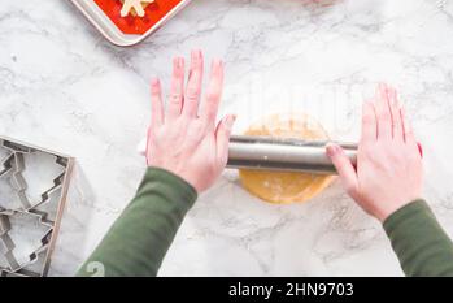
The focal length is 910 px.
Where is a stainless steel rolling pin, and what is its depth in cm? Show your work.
Pixel: (281, 154)
Endpoints: (138, 148), (356, 156)
Apparent size = sqrt((356 - 138)^2 + (156 - 148)^2) = 218 px
Actual size ≈ 27.5 cm
Distance = focal length * actual size / apparent size = 910 * 27.5 / 218 = 114.8 cm
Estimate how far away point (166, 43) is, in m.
1.23
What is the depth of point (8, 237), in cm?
122.9
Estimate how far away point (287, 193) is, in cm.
118.3
